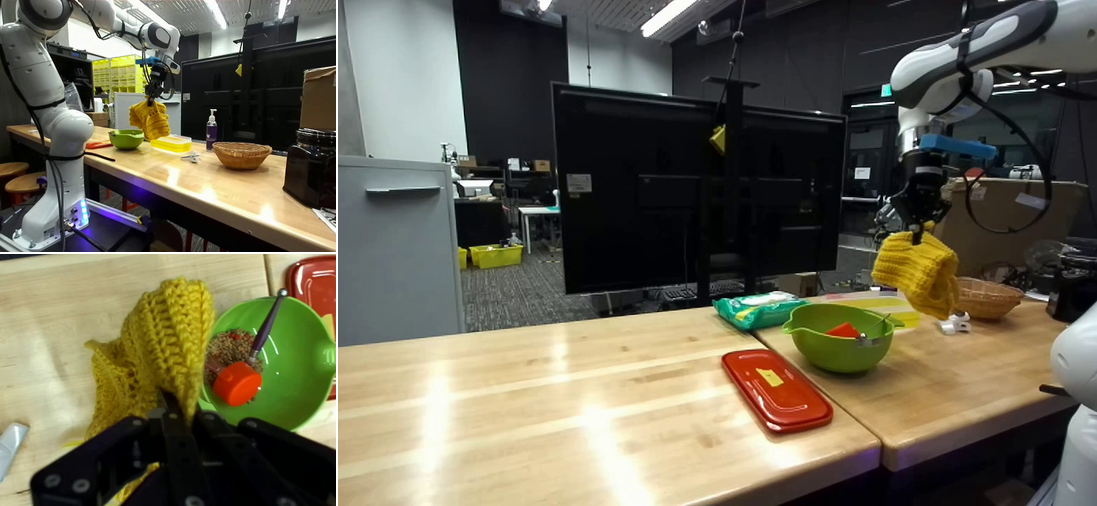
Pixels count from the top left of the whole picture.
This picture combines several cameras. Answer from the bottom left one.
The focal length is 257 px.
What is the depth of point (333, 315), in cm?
42.1
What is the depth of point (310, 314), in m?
0.337
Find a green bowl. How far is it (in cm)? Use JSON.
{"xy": [295, 355], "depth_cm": 39.0}
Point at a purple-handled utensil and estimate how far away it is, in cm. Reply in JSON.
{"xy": [266, 325], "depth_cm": 34.4}
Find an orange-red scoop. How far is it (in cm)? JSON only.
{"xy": [238, 383], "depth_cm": 34.8}
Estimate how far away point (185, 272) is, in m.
0.402
